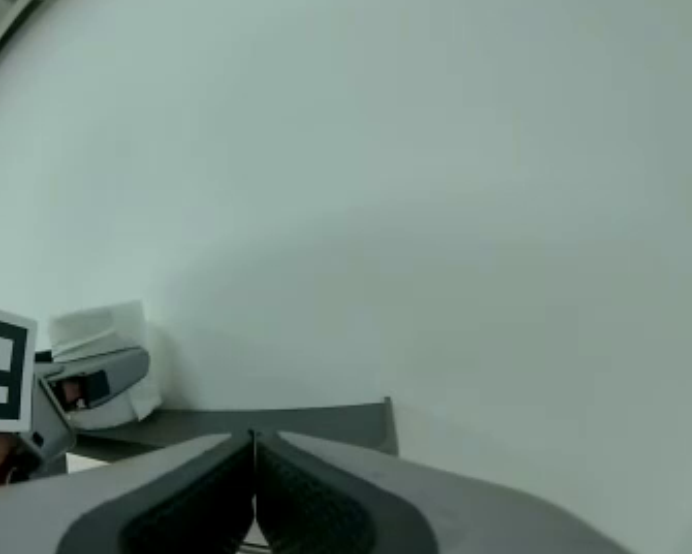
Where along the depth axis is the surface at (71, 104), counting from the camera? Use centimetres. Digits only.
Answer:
40.4
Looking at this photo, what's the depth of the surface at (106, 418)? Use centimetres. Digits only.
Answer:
19.5
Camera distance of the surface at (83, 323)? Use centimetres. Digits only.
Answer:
19.0
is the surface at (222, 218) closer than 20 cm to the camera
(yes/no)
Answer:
No
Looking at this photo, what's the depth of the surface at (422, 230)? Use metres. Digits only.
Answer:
0.255
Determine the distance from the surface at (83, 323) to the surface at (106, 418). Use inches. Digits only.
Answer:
3.3
